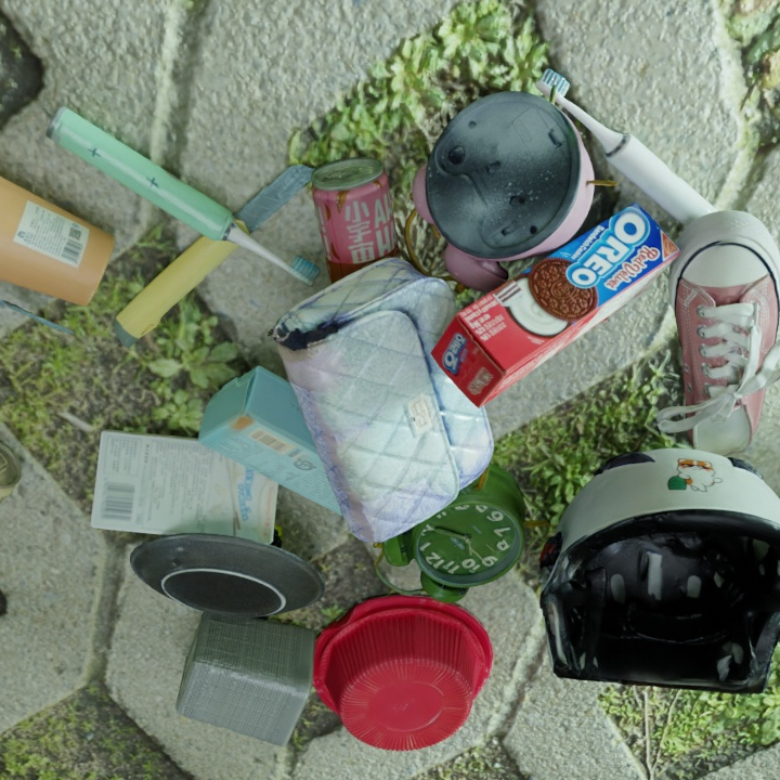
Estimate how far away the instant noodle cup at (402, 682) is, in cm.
101.0
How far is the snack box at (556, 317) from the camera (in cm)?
72.6
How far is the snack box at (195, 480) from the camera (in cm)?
86.5
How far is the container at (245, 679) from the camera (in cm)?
97.4
